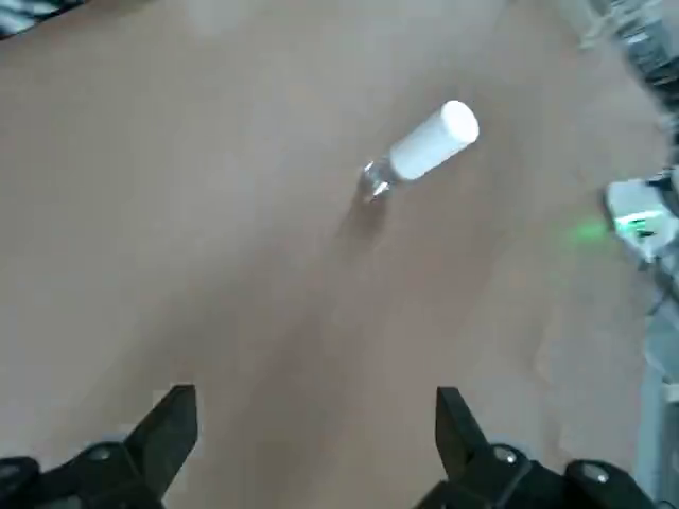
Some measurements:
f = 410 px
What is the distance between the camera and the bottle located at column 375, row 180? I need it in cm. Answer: Looks like 63.7cm.
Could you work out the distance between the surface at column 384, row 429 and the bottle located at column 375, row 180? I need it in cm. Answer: Estimated: 36.1cm.
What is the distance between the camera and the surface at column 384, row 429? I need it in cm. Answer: It's 55.1cm away.
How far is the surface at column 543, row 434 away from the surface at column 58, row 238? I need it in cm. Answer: About 77.4cm apart.
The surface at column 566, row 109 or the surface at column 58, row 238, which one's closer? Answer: Pretty sure it's the surface at column 58, row 238.
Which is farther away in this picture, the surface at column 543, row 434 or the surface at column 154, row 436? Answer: The more distant is the surface at column 543, row 434.
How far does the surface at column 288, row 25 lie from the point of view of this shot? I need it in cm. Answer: It's 66.6cm away.
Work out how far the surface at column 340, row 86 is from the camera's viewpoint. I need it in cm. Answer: 68.8cm or so.
